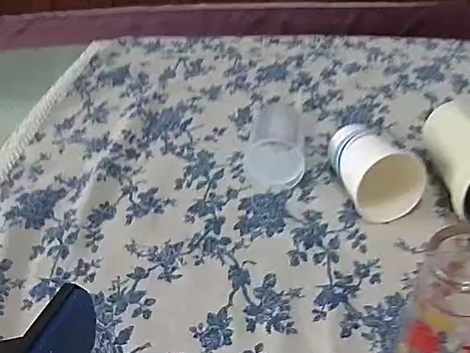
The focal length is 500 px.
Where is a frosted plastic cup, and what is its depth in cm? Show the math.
Position in the image: (273, 158)
Endpoints: (274, 103), (274, 189)
Size in pixels = 189 − 103 = 86 px
Actual size ≈ 8.9 cm
Depth = focal length × actual size ÷ size in pixels = 500 × 8.9 ÷ 86 = 51.7 cm
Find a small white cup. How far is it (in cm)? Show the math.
Position in the image: (386, 180)
Endpoints: (352, 124), (406, 213)
Size in pixels = √((406 − 352)² + (213 − 124)²) = 104 px
Actual size ≈ 9.9 cm
Depth = focal length × actual size ÷ size in pixels = 500 × 9.9 ÷ 104 = 47.6 cm
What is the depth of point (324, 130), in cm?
58.3
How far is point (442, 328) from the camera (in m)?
0.265
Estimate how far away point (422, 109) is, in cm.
63.0
